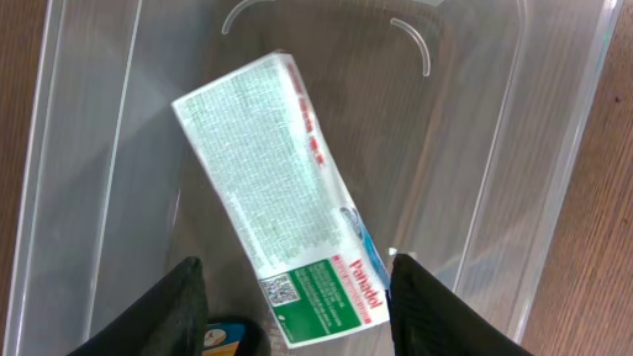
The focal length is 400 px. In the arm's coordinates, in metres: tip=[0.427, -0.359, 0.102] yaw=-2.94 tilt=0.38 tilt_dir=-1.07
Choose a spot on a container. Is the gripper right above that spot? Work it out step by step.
Container: pixel (441, 12)
Going straight down, the gripper lands at: (319, 200)
Gap right in the image ~ 0.053 m
Gap up in the image ~ 0.082 m
Image right, in the arm's axes = (cos(yaw), sin(yaw)) = (cos(-2.94), sin(-2.94)) = (-0.980, -0.200)
Image up, in the arm's axes = (-sin(yaw), cos(yaw)) = (0.200, -0.980)
Move = gap right * image right + gap up * image up = 0.053 * (-0.980, -0.200) + 0.082 * (0.200, -0.980) = (-0.036, -0.091) m
Goal = tip + move = (0.427, -0.359) + (-0.036, -0.091) = (0.391, -0.450) m
Distance to move = sqrt((-0.036)**2 + (-0.091)**2) = 0.098 m
Lined up (within 0.02 m)? 0.098 >= 0.02, so no
